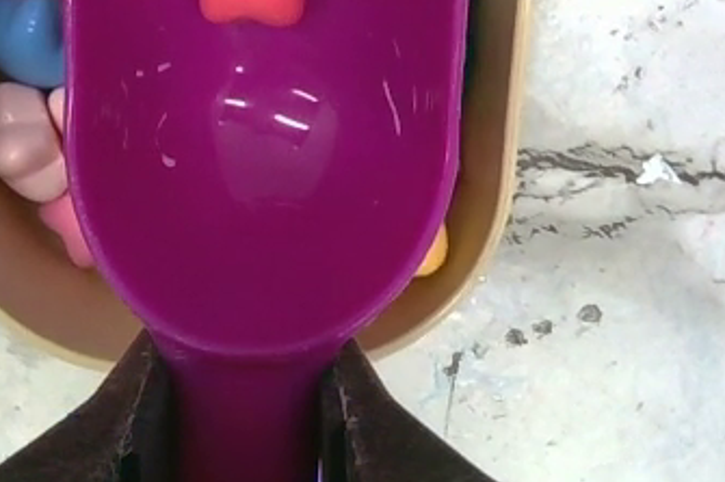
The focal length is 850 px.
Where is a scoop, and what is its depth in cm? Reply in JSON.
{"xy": [260, 167], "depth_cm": 14.1}
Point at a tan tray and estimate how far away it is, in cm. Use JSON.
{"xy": [1, 253], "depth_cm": 16.1}
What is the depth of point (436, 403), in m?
0.214
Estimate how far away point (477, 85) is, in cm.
15.8
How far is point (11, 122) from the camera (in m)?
0.159
